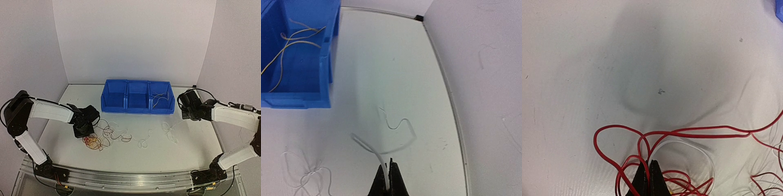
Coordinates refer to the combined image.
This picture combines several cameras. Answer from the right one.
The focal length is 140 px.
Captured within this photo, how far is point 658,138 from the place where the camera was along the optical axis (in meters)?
0.105

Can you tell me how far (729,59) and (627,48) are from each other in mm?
85

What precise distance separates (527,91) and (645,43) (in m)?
0.128

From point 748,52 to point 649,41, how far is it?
0.299 feet

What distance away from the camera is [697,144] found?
10.4cm

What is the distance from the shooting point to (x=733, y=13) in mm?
99

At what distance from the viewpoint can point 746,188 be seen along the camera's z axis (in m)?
0.107

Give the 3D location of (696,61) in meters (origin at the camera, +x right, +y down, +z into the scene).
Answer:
(0.038, -0.026, 0.102)

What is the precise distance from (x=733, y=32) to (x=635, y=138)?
0.125m

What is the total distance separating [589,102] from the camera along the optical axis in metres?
0.105

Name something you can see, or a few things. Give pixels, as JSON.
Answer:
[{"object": "red cable", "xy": [705, 133]}]

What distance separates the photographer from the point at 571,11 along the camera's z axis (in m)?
0.101

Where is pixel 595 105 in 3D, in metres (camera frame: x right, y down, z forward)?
(-0.042, 0.008, 0.105)

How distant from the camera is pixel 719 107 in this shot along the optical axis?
10.3 centimetres

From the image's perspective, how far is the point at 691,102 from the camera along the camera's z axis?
104 mm
